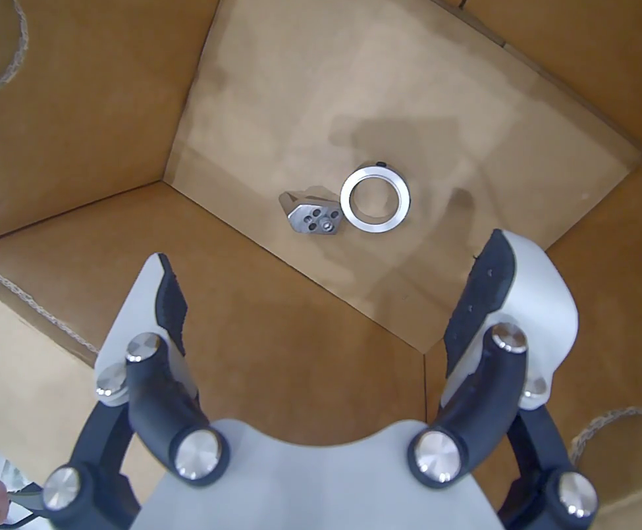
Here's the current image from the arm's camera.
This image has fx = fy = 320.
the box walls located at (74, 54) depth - 144 millimetres
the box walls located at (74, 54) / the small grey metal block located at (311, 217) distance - 164 millimetres
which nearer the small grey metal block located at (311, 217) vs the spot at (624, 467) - the spot at (624, 467)
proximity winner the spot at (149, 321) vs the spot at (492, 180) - the spot at (149, 321)
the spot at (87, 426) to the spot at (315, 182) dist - 203 millimetres
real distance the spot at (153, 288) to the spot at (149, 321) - 13 millimetres
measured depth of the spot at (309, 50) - 202 millimetres
